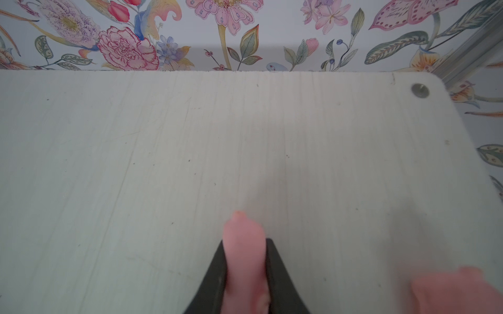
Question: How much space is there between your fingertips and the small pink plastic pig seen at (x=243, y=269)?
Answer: 2.0 centimeters

